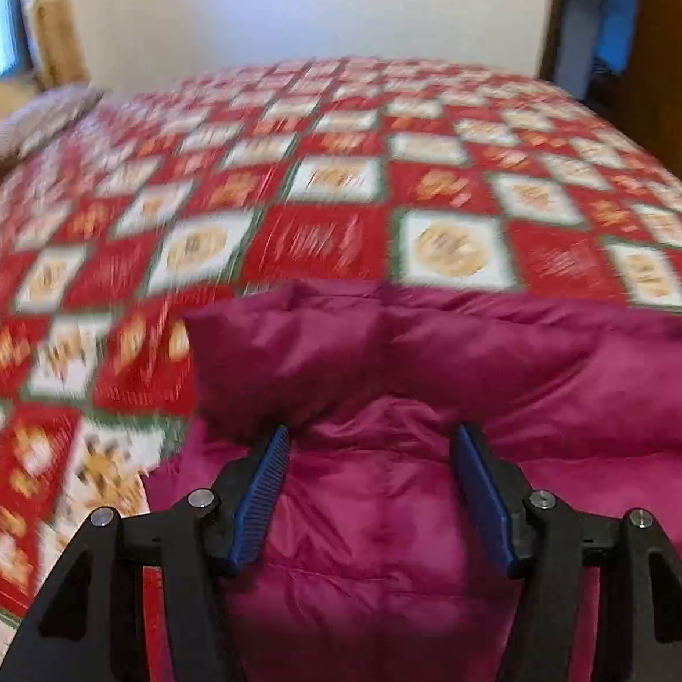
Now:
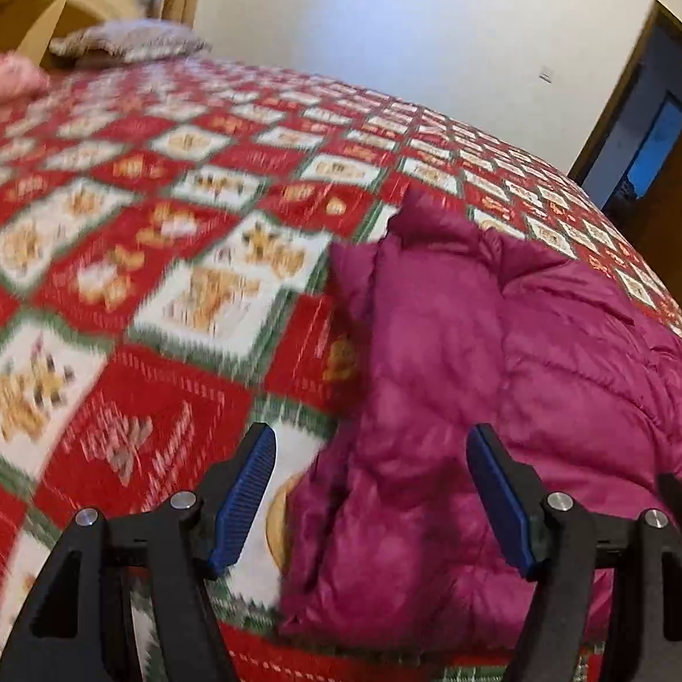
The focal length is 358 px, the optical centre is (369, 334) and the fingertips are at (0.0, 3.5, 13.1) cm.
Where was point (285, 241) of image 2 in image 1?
[122, 457]
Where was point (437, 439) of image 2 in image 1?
out of view
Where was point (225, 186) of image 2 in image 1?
[69, 356]
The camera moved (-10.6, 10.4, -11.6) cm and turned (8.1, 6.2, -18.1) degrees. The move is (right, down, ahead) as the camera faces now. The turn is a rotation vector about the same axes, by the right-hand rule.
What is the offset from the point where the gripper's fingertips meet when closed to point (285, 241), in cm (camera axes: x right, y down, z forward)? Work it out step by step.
Match in image 1: (122, 457)
Lens distortion: too large to triangulate
Depth by eye ≈ 24.2 cm
Right of the camera ≈ -6.0 cm
Down from the camera ≈ -6.6 cm
From the fingertips = (right, down, depth) - fingertips = (-6.0, -6.6, 24.2) - (0.0, 3.5, 13.1) = (-6.0, -10.1, 11.1) cm
Would closing now pinch that exact spot? no
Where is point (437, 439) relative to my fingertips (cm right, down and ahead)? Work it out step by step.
Match in image 1: out of view, so can't triangulate
Depth by eye ≈ 12.1 cm
Right of the camera ≈ 2.4 cm
Down from the camera ≈ 3.7 cm
From the fingertips = (right, down, depth) - fingertips = (2.4, 3.7, 12.1) - (0.0, 3.5, 13.1) = (2.4, 0.2, -1.0) cm
Would closing now pinch that exact spot? maybe
